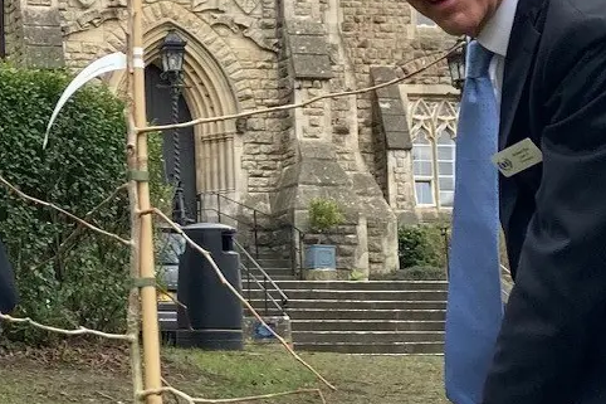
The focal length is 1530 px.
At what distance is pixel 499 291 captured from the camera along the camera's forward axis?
10.1ft

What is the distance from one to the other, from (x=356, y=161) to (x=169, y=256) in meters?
8.07

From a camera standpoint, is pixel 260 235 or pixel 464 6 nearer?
pixel 464 6

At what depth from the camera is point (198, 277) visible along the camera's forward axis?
15547 mm

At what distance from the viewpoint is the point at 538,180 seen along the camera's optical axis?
9.39 ft

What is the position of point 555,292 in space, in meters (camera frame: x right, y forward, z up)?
(0.42, 2.62, -0.15)

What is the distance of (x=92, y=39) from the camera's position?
21.6 meters

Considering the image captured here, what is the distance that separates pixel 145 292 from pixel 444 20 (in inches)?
36.5

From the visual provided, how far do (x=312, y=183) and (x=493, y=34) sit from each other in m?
18.8

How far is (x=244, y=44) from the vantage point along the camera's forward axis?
2241 centimetres

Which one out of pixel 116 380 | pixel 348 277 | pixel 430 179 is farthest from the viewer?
pixel 430 179

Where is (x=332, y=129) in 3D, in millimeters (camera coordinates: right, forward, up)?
(430, 22526, 1071)

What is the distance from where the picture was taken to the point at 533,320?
264cm

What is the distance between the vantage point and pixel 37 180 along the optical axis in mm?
12832

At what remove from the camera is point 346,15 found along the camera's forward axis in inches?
1044

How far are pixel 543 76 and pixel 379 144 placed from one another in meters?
22.7

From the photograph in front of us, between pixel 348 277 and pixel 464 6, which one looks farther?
pixel 348 277

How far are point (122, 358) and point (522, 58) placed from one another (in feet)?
35.2

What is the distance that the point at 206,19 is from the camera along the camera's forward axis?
22.3 m

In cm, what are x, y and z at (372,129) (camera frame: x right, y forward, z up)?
(115, 2553, 121)

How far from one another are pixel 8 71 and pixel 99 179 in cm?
123

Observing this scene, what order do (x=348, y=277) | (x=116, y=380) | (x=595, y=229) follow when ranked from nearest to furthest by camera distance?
(x=595, y=229) → (x=116, y=380) → (x=348, y=277)

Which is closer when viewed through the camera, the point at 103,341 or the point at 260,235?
the point at 103,341
